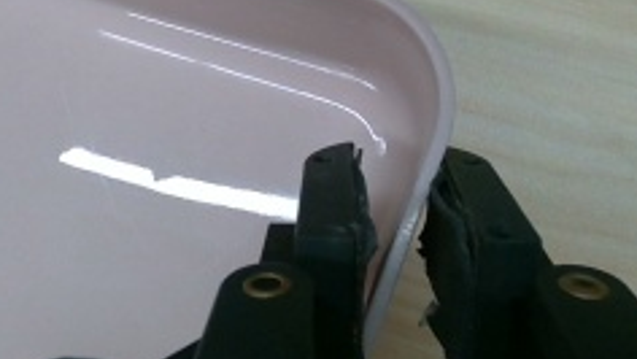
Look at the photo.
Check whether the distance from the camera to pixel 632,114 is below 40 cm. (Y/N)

Y

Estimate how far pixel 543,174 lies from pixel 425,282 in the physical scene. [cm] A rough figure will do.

Around 5 cm

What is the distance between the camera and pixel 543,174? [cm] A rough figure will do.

Around 19 cm

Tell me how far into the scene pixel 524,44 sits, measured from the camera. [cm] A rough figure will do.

Around 20 cm

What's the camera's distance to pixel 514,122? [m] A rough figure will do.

Around 0.19 m

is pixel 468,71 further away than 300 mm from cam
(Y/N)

N

